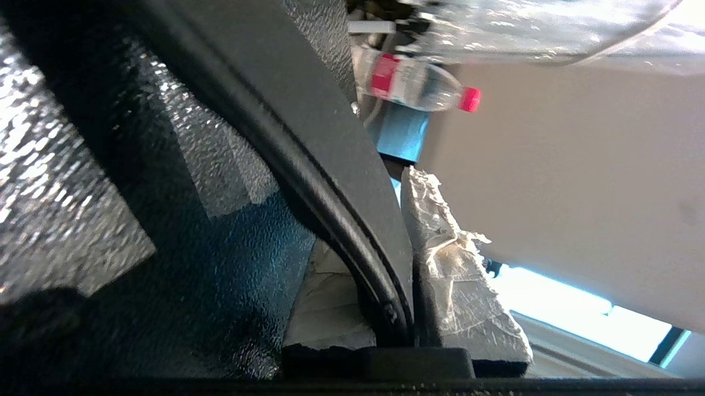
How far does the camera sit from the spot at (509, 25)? approx. 35.5 cm
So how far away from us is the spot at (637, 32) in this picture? approx. 37.8 cm
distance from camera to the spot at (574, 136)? approx. 53.6 cm
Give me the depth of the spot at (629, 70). approx. 48.2 cm
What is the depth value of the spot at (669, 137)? approx. 49.5 cm
